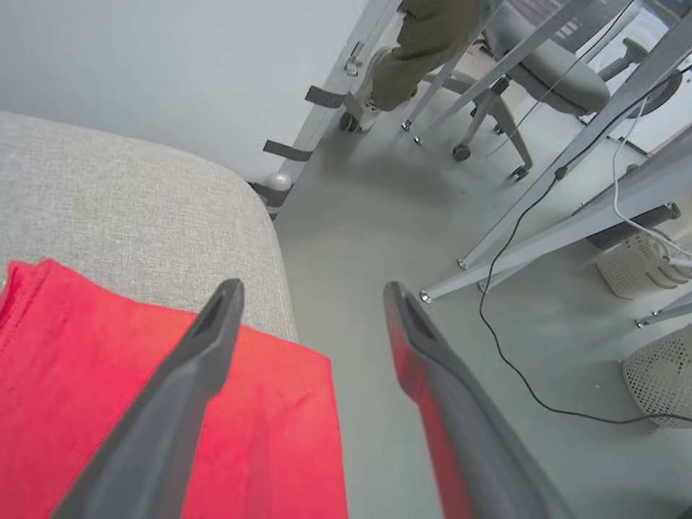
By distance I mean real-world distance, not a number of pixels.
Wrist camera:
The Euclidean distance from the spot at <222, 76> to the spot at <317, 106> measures 0.122 m.
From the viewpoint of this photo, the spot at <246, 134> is 0.467 m away.
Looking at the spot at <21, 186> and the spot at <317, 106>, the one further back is the spot at <317, 106>.
